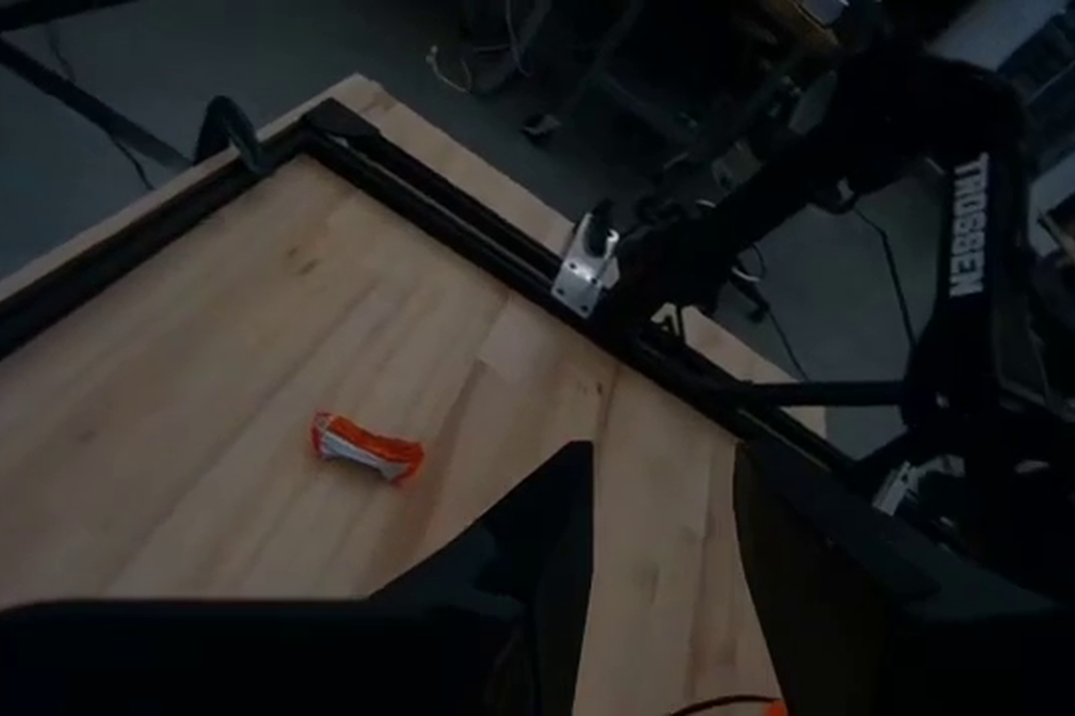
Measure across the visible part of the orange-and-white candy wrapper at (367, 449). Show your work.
True size ≈ 8.0 cm
Edges: (312, 430), (417, 467)
Size in pixels = √((417 − 312)² + (467 − 430)²) = 111 px
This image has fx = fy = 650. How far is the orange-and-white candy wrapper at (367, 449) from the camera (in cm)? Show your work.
Depth = focal length × true size / size in pixels = 650 × 8.0 / 111 = 46.8 cm
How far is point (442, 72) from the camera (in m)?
2.69
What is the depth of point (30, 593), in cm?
33.1
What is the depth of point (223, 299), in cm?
49.5
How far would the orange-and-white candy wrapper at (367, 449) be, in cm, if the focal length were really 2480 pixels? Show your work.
Depth = focal length × true size / size in pixels = 2480 × 8.0 / 111 = 178.7 cm
